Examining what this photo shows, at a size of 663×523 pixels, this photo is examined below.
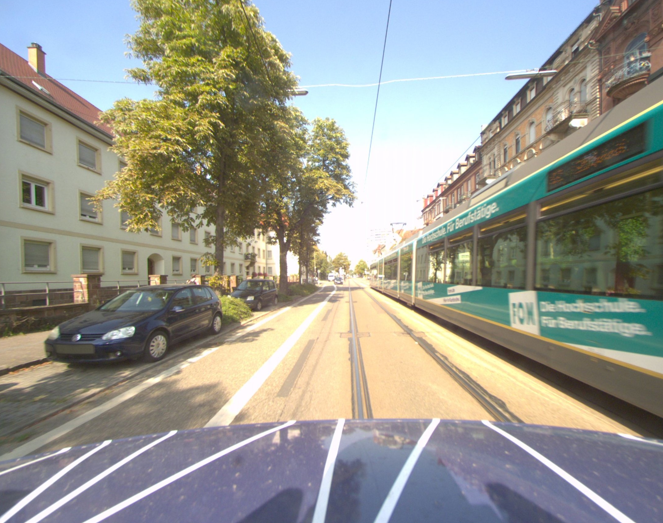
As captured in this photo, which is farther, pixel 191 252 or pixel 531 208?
pixel 191 252

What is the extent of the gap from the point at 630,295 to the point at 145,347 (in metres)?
8.62

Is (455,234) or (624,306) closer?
(624,306)

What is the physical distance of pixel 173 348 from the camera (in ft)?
20.2

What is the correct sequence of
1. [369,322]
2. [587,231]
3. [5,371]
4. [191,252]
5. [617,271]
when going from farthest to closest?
1. [191,252]
2. [369,322]
3. [5,371]
4. [617,271]
5. [587,231]

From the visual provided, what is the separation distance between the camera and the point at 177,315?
20.3 ft

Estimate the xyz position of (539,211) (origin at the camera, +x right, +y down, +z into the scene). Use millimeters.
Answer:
(2837, -677, 3739)

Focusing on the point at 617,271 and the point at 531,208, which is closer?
the point at 531,208

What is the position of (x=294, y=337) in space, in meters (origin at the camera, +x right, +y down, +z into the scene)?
(-1.01, 2.16, 7.80)

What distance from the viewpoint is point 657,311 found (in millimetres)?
2178

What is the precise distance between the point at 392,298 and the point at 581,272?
49.6 feet

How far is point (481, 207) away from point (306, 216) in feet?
56.2

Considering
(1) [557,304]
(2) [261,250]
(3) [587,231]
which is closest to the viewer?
(3) [587,231]

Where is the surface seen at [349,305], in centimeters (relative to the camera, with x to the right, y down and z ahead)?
(97, 240, 1476)

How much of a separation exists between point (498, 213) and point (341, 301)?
42.6 ft

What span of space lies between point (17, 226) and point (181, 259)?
12.3 m

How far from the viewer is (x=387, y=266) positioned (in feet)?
58.5

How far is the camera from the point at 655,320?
7.35 feet

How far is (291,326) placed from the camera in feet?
31.2

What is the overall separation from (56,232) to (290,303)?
12.4 m

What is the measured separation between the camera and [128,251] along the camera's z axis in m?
19.5

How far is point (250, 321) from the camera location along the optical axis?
11098mm

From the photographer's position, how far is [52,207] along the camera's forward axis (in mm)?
14804
